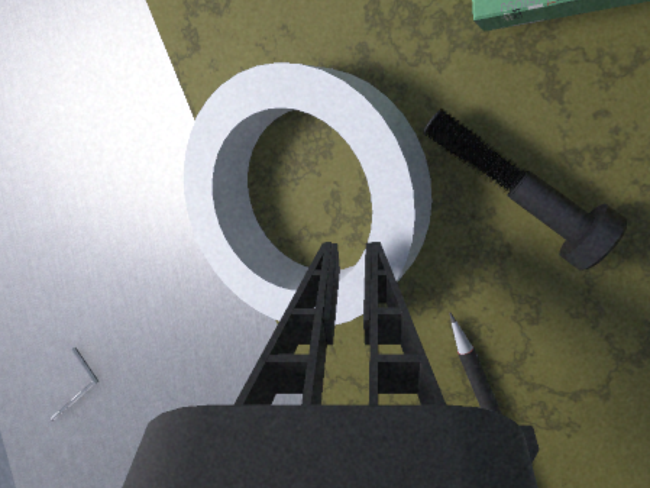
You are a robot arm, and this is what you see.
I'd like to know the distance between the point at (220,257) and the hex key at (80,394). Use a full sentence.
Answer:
The 3D distance between the point at (220,257) and the hex key at (80,394) comes to 8 inches.
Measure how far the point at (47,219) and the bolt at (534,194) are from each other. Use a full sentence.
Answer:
Going straight from the point at (47,219) to the bolt at (534,194) covers 12 inches.
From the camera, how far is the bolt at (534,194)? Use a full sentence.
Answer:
Along the camera's viewing axis, the bolt at (534,194) is 5 inches out.
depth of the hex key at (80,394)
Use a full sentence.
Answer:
By my estimate, the hex key at (80,394) is 13 inches from the camera.
